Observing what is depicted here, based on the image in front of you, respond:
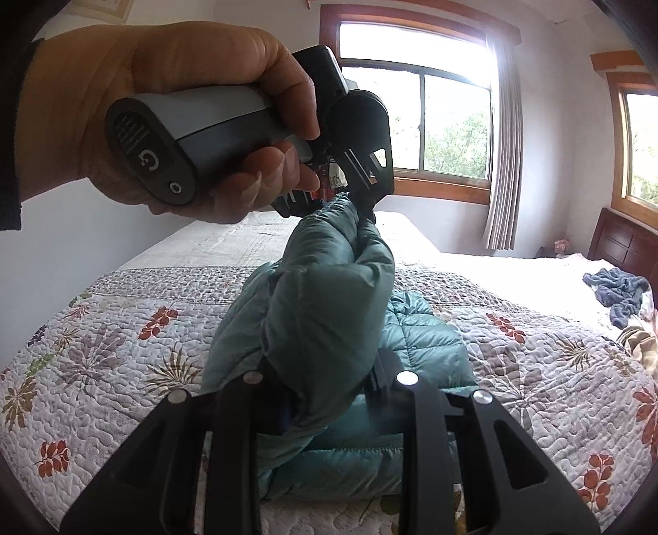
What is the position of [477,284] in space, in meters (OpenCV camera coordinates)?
(0.330, 0.029, 0.510)

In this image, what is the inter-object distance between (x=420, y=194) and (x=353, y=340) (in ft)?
6.575

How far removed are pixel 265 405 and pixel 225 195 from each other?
72mm

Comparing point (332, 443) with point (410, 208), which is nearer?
point (332, 443)

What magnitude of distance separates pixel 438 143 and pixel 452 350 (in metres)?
2.022

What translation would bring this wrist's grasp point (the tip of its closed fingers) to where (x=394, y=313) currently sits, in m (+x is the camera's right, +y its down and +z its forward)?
(0.096, 0.030, 0.257)

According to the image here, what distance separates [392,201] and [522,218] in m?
1.228

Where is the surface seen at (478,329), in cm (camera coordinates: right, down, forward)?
(23.8, 9.5, 35.6)

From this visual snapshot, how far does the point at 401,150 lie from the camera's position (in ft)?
5.984

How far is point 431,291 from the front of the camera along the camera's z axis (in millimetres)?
477

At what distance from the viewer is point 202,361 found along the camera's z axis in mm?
289

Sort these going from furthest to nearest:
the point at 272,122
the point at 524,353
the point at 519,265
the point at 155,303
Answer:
the point at 519,265 > the point at 155,303 > the point at 524,353 > the point at 272,122

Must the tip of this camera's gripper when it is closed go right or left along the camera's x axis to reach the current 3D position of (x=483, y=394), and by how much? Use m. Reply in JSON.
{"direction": "right", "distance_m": 0.048}

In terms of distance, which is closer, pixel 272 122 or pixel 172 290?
pixel 272 122

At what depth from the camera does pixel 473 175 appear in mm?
1856

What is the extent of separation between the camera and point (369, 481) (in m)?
0.145

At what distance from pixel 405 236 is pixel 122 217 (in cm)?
140.1

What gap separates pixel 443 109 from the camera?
5.399 feet

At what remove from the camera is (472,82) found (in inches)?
58.55

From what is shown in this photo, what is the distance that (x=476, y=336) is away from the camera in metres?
0.341

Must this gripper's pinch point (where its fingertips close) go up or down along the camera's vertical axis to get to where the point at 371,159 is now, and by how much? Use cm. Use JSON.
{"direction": "up", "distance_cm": 12.2}

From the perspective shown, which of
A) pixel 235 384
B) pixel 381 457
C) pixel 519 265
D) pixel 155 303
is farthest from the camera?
pixel 519 265

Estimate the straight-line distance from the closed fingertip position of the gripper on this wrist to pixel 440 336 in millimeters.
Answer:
252

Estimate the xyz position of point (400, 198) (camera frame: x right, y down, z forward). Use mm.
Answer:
(529, -568, 1859)

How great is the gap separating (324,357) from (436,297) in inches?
16.97

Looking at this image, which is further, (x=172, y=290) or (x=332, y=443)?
(x=172, y=290)

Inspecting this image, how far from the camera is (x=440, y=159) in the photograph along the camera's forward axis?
1.830 m
